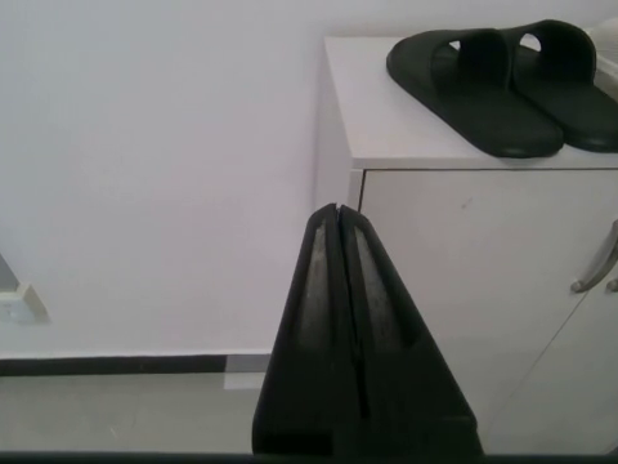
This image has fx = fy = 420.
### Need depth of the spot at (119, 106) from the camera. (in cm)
48.5 centimeters

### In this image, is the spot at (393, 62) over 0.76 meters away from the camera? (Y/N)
N

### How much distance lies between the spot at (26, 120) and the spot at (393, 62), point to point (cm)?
42.6 centimeters

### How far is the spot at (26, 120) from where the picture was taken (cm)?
48.7 centimeters

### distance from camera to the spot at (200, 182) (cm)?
55.5 centimeters

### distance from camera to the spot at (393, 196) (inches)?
11.0 inches

